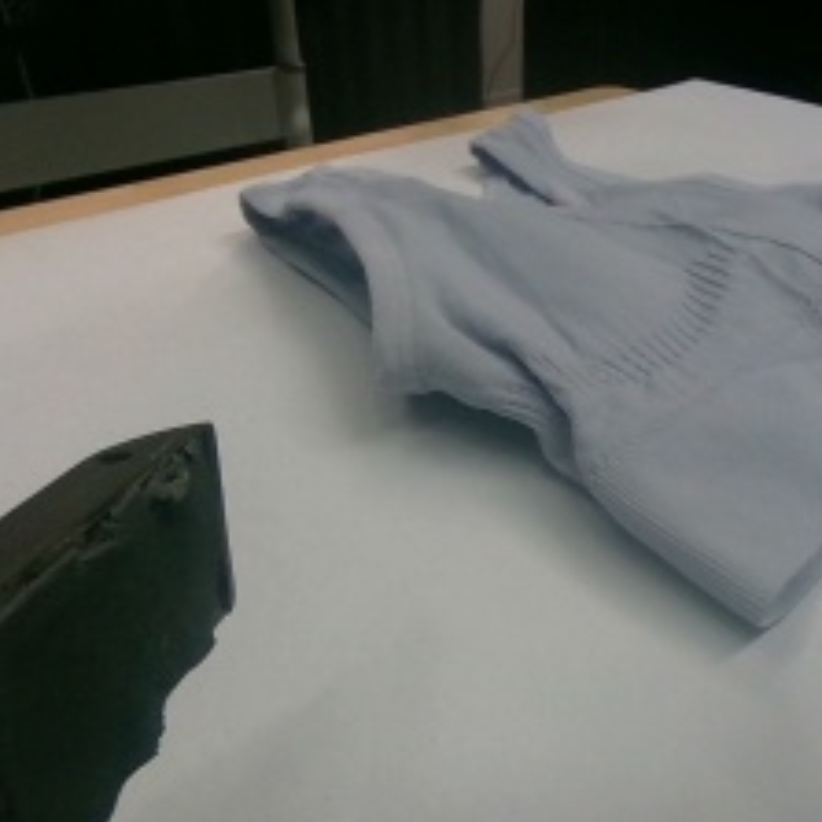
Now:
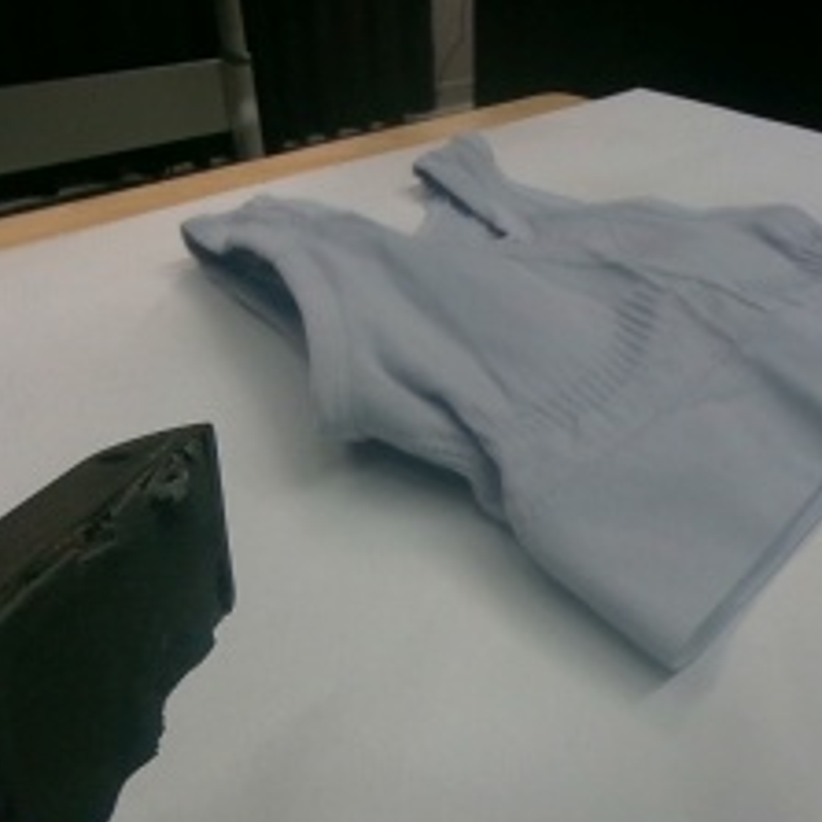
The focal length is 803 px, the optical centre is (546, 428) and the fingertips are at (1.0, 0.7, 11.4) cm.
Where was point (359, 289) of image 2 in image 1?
[422, 244]
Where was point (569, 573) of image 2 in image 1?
[646, 524]
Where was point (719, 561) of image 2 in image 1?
[805, 520]
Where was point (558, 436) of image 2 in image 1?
[630, 389]
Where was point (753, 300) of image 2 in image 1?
out of view
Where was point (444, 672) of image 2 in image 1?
[511, 626]
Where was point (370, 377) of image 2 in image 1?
[435, 328]
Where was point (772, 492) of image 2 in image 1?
out of view
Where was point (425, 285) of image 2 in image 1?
[489, 243]
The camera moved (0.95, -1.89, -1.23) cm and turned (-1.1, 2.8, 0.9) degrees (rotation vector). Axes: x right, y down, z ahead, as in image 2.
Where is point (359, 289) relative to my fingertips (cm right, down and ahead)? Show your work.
In image 1: (422, 244)
Lens distortion: small
With the camera's turn undone = (422, 244) rotated by (1.1, -2.8, -0.9) degrees = (378, 228)
Shift in y = 228 - 289 = -61 px
Pixels from centre = 228 - 428 = -200 px
Depth = (focal length * move down - pixels from centre * move ahead) / shift = (803 * (-1.89) - (-200) * (-1.23)) / (-61) = (-1517.67 - 246) / (-61) = -1763.67 / (-61) = 28.9 cm
Right of the camera = (x - centre x) * depth / focal length = (359 - 546) * 28.9 / 803 = -6.7 cm
Down from the camera = (y - centre y) * depth / focal length = (289 - 428) * 28.9 / 803 = -5.0 cm
From the fingertips = (right, down, depth) - fingertips = (-6.7, -5.0, 28.9) - (1.0, 0.7, 11.4) = (-7.7, -5.7, 17.5) cm
Between the fingers? no
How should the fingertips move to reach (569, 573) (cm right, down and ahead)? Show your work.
In image 1: (646, 524)
Lens distortion: small
With the camera's turn undone = (646, 524) rotated by (1.1, -2.8, -0.9) degrees = (608, 507)
Shift in y = 507 - 573 = -66 px
Pixels from centre = 507 - 428 = 79 px
Depth = (focal length * move down - pixels from centre * move ahead) / shift = (803 * (-1.89) - 79 * (-1.23)) / (-66) = (-1517.67 - (-97.17)) / (-66) = -1420.5 / (-66) = 21.5 cm
Right of the camera = (x - centre x) * depth / focal length = (569 - 546) * 21.5 / 803 = 0.6 cm
Down from the camera = (y - centre y) * depth / focal length = (573 - 428) * 21.5 / 803 = 3.9 cm
From the fingertips = (right, down, depth) - fingertips = (0.6, 3.9, 21.5) - (1.0, 0.7, 11.4) = (-0.4, 3.2, 10.1) cm
Between the fingers? no
